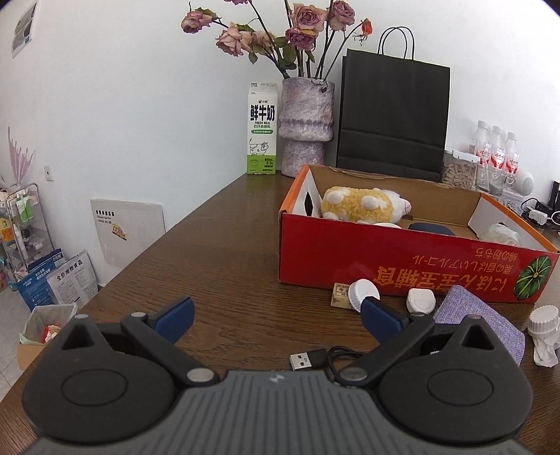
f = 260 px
Between pixel (x=190, y=146) and pixel (x=302, y=291), the more distant from the lens is pixel (x=190, y=146).
Pixel (x=259, y=336) sits 18.6 centimetres from the camera.
Pixel (x=165, y=127) is at a depth of 74.1 centimetres.
Checking pixel (x=316, y=177) against pixel (x=313, y=336), the farther from the camera turns out to be pixel (x=316, y=177).
As the crow flies, pixel (x=190, y=146) to pixel (x=313, y=336) is 73.0 centimetres.
The distance from the camera to pixel (x=183, y=364) comes out to 6.3 centimetres.
